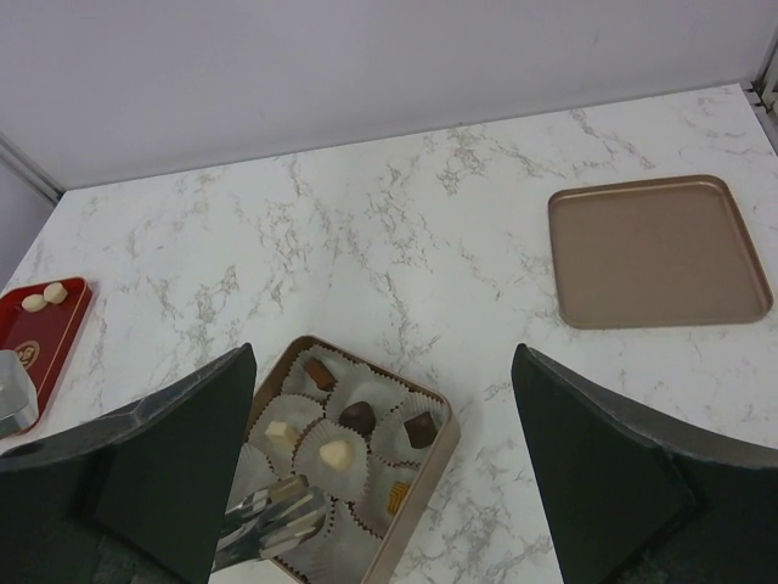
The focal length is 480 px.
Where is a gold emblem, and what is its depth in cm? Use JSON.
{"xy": [28, 352], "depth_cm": 66.4}
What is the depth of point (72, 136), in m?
0.806
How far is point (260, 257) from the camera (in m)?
0.652
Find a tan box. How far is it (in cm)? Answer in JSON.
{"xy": [401, 529], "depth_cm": 38.0}
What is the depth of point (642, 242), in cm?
50.8
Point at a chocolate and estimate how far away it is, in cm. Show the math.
Pixel: (358, 416)
Edge pixels: (344, 409), (375, 424)
Size in the image = sqrt((375 - 344)^2 + (424 - 409)^2) = 34 px
Physical size: about 3.3 cm
Depth = focal length * physical size / size in the image = 480 * 3.3 / 34 = 46.6 cm
